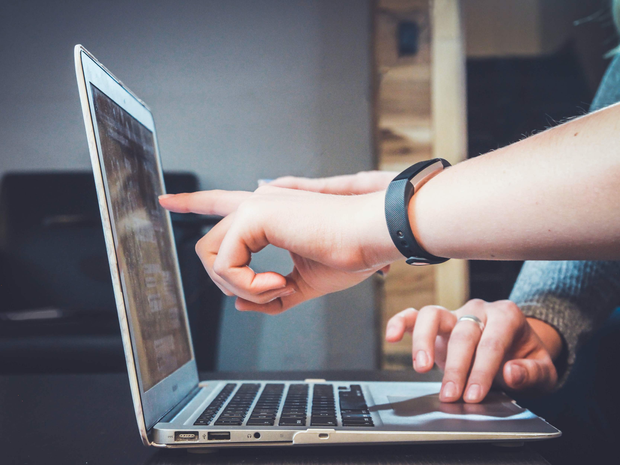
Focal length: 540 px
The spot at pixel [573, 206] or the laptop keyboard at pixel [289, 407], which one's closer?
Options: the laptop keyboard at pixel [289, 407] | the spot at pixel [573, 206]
the spot at pixel [573, 206]
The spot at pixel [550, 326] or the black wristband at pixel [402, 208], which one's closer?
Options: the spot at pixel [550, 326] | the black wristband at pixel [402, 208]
the black wristband at pixel [402, 208]
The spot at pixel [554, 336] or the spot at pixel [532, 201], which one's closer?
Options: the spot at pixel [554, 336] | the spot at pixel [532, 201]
the spot at pixel [532, 201]
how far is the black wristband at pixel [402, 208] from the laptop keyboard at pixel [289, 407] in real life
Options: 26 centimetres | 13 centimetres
13 centimetres
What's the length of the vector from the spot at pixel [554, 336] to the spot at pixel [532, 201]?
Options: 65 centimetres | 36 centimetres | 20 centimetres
20 centimetres
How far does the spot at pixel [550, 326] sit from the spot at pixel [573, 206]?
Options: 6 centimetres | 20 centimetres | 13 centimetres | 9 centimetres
20 centimetres
